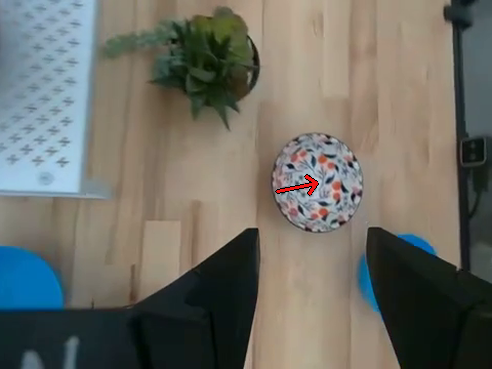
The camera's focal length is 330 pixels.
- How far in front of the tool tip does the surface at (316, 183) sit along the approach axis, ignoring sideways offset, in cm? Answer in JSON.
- {"answer_cm": 33.2}
